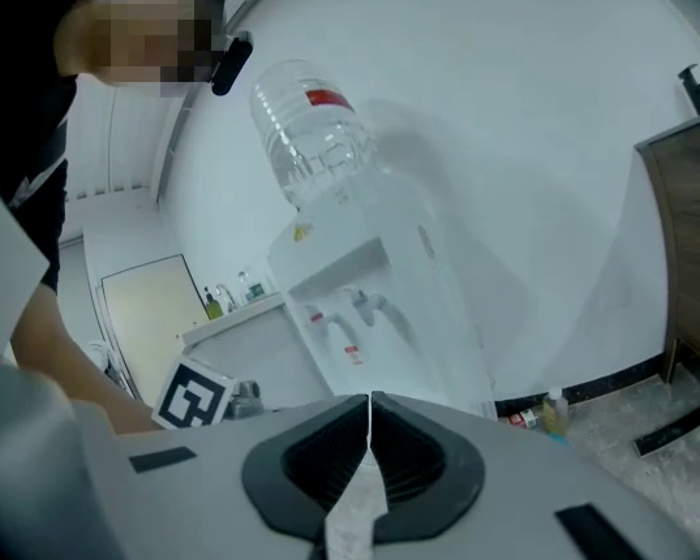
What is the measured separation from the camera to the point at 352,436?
8.1cm

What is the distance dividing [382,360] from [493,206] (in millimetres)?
448

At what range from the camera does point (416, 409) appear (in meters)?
0.07

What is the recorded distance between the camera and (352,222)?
0.26 metres

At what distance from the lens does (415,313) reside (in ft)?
0.87

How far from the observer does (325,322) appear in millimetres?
343

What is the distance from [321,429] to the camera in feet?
0.20

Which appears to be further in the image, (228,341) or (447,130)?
(228,341)

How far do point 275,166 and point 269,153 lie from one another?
0.05 metres

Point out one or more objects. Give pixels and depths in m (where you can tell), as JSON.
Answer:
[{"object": "clear bottle", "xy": [305, 133]}, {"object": "dispenser", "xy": [382, 315], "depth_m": 0.309}]

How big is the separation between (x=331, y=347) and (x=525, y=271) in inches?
19.99

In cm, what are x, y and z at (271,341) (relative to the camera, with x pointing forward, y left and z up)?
(76.5, 32.4, -24.9)

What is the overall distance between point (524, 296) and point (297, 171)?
61.8cm

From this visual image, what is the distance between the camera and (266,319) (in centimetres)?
78.5

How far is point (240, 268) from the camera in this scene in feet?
3.27

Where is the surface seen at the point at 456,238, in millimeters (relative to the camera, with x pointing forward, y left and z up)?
(471, -279, 112)

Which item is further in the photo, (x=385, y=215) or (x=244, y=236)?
(x=244, y=236)

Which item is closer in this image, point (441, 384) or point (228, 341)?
point (441, 384)
